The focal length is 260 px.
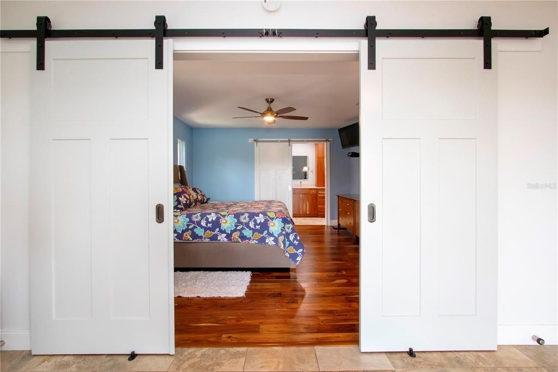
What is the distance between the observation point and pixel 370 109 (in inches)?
66.1

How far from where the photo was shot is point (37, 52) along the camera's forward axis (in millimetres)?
1681

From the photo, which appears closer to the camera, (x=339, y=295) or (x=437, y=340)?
(x=437, y=340)

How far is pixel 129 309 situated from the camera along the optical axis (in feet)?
5.58

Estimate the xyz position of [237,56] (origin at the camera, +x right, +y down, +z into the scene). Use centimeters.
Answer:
(-29, -91, 180)

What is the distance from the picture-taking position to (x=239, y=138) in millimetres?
6324

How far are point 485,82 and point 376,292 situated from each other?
1.57 meters

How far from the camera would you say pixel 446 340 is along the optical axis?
1.71 meters

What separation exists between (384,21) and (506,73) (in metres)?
0.94

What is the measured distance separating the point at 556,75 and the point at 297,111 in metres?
3.44

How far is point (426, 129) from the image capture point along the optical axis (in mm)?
1697

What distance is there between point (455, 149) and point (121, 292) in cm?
241

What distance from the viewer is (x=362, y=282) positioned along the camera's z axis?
1.70m

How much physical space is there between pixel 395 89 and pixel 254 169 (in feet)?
16.0

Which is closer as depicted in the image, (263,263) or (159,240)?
(159,240)

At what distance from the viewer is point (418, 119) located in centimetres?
170

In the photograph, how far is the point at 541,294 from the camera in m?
1.81

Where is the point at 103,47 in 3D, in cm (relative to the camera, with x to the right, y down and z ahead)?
(-116, -91, 169)

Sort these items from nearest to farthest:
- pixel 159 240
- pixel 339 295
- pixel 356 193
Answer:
pixel 159 240 → pixel 339 295 → pixel 356 193

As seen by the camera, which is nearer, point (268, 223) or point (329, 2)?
point (329, 2)

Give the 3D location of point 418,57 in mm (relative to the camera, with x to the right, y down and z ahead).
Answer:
(925, -849, 1699)

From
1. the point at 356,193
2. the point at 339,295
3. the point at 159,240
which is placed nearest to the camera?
the point at 159,240

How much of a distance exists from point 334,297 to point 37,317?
233 centimetres
